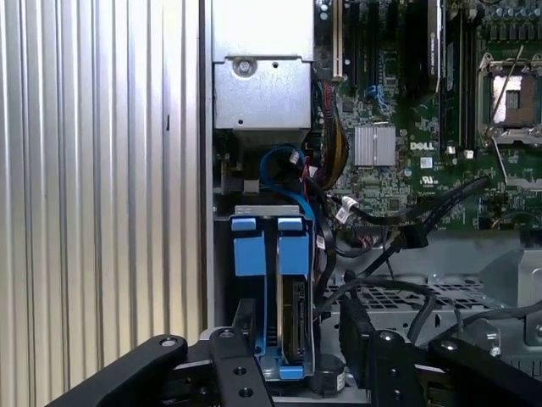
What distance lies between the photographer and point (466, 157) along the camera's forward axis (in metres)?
0.349

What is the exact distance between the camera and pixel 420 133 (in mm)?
363

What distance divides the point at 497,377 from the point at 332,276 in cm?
28.8

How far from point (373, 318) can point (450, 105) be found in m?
0.231

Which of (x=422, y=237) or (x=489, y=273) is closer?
(x=422, y=237)

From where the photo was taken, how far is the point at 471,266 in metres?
0.383

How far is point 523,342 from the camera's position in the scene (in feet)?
0.955

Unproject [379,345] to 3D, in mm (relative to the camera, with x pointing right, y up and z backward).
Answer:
(33, -42, -102)

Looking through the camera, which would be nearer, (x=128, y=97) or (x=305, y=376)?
(x=305, y=376)

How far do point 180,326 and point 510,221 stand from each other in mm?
389

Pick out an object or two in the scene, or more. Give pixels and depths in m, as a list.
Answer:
- disk (294,326): 0.237 m

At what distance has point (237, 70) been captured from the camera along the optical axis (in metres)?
0.216

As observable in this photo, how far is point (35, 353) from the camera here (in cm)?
38.4

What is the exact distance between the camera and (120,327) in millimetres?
384

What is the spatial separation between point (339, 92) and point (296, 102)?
0.533 feet

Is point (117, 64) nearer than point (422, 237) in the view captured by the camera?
No

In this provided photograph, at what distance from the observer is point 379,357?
0.095 metres

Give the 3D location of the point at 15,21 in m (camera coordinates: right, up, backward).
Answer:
(-0.287, 0.208, -0.373)
